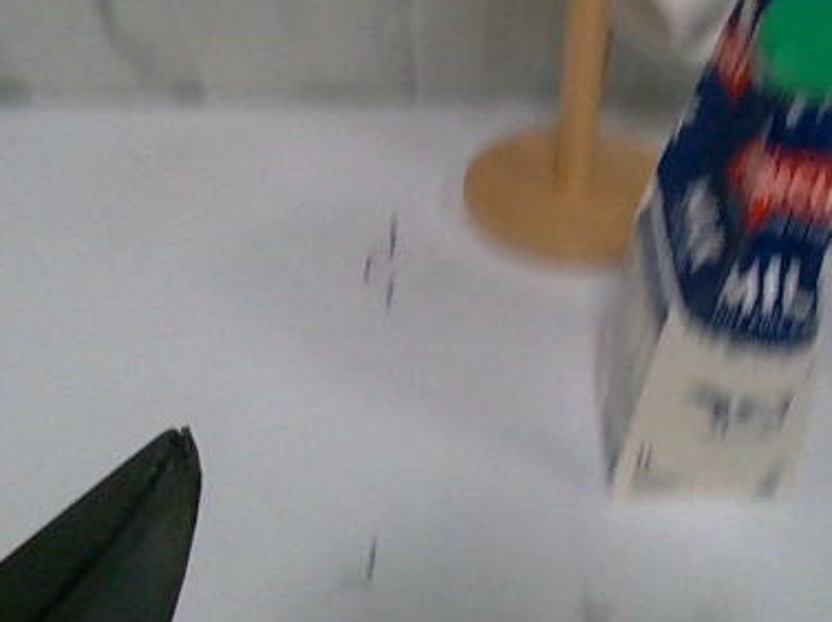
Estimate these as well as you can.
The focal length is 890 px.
If the goal is to get the wooden mug tree farther from the photo's vertical midline, should I tap its left or right side?
=> left
Which side edge of the image, left or right, would the wooden mug tree reach if pushed sideways along the longest route out?
=> left
